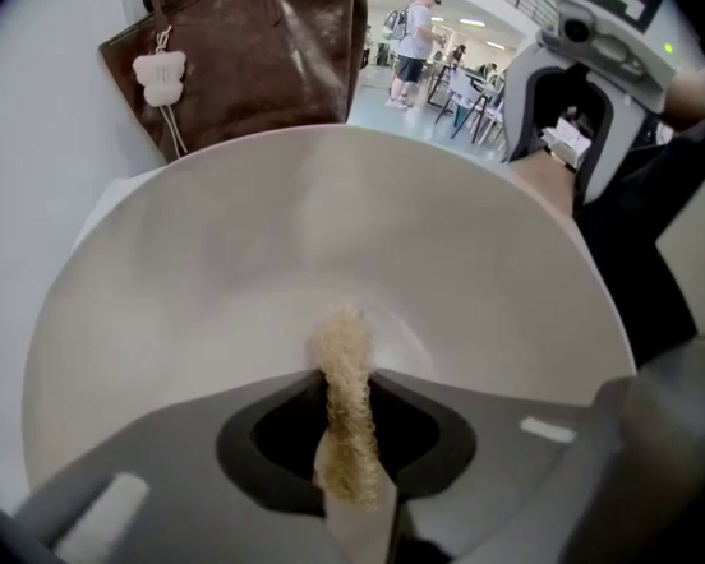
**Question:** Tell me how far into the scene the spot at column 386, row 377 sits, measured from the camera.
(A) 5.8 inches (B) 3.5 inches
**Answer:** B

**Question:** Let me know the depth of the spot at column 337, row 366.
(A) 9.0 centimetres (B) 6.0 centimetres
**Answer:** A

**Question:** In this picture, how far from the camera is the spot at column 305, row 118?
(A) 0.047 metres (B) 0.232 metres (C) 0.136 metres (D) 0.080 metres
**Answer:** B

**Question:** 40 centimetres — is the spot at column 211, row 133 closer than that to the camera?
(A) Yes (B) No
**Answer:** A

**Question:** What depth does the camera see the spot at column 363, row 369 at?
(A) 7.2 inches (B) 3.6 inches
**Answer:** B

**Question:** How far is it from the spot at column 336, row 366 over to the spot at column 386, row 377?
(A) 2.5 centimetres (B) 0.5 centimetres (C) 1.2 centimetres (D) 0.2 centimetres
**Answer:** A

